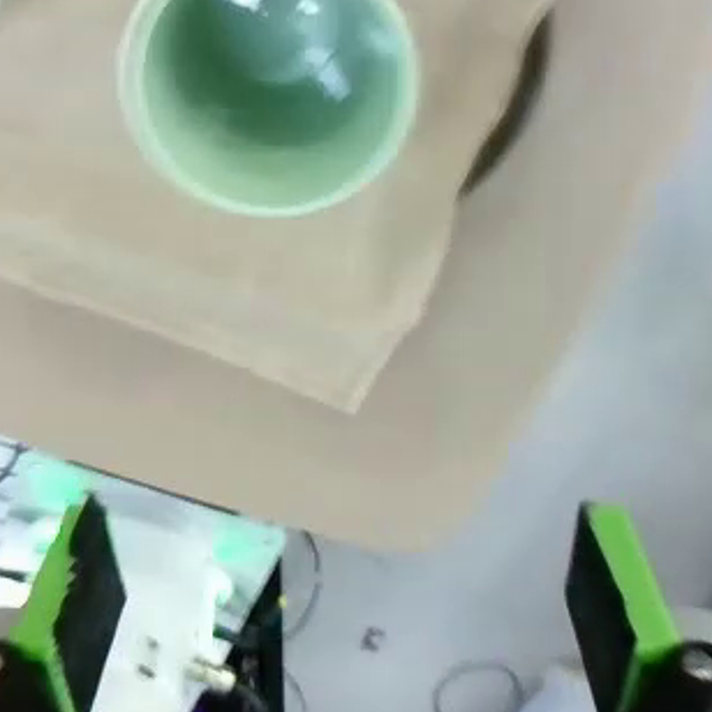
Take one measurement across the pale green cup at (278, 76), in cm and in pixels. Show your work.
Real span ≈ 9.1 cm
Edge pixels: (121, 76), (419, 76)
Span in the image = 419 - 121 = 298 px
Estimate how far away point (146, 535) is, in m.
0.671
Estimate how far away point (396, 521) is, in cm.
54.4
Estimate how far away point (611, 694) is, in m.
0.109
